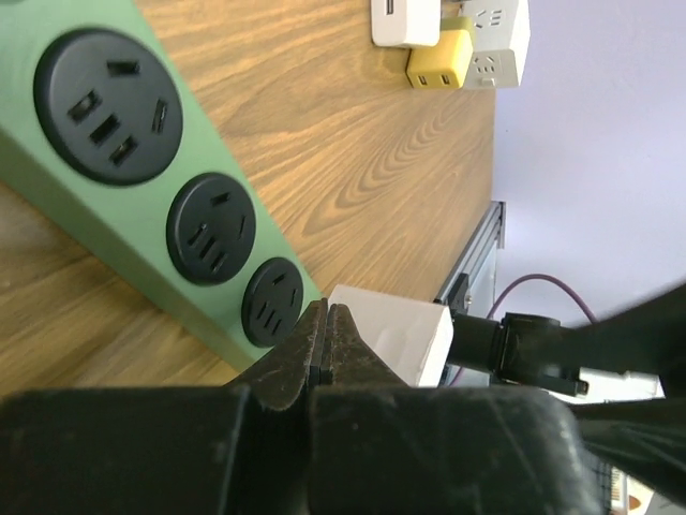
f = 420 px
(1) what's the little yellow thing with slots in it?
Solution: it looks like a small plug adapter.
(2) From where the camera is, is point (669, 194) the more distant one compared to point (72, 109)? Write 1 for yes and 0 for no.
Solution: 1
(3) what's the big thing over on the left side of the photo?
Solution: it's a green power strip with round black sockets.
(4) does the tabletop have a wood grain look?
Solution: yes, it does
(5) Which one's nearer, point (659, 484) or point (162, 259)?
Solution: point (162, 259)
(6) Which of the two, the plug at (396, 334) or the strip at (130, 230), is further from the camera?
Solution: the plug
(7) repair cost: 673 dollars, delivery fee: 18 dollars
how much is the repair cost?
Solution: 673 dollars
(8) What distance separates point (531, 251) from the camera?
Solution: 74.7 centimetres
